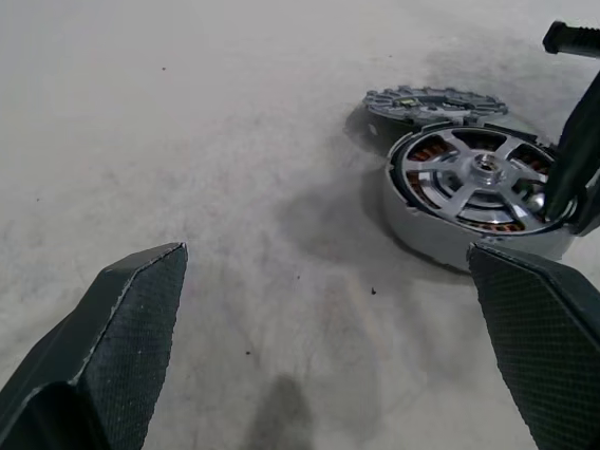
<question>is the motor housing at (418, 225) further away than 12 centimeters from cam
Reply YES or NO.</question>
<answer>YES.</answer>
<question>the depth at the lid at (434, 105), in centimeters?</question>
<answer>About 26.2 centimeters.</answer>
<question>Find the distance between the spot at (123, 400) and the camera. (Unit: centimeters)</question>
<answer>About 6.7 centimeters.</answer>
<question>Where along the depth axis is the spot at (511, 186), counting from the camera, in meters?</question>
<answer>About 0.192 meters.</answer>
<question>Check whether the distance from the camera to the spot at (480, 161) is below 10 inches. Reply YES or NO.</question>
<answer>YES.</answer>
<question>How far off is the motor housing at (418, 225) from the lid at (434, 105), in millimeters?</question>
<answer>About 111 millimeters.</answer>
